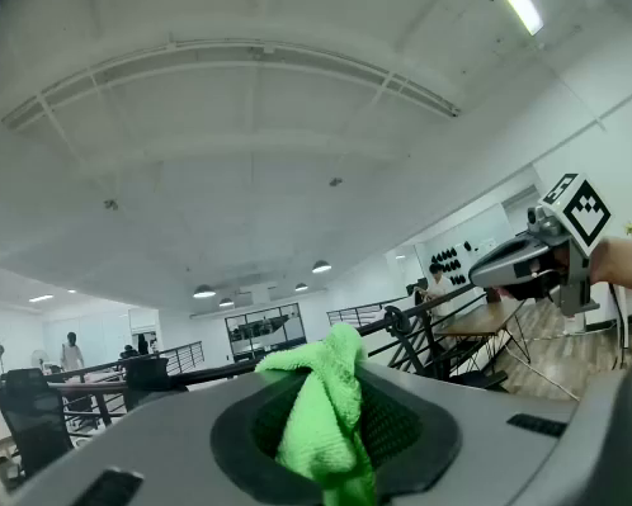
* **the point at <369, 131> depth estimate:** 261.0 cm.
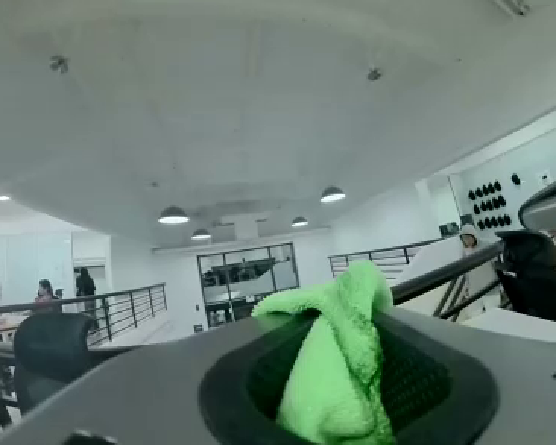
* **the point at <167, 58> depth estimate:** 221.1 cm.
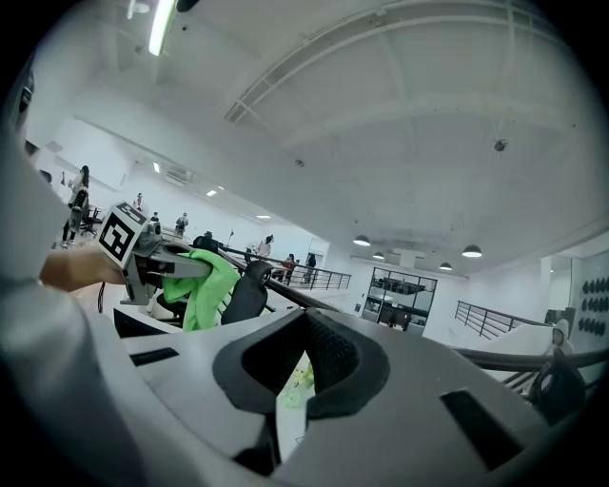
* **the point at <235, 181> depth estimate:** 280.7 cm.
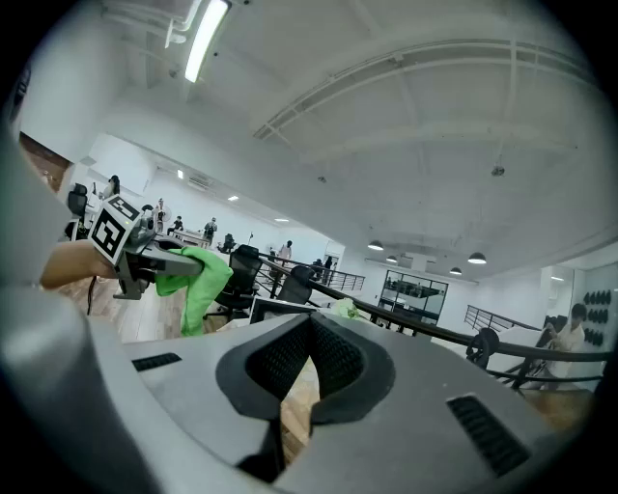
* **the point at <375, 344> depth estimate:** 6.2 cm.
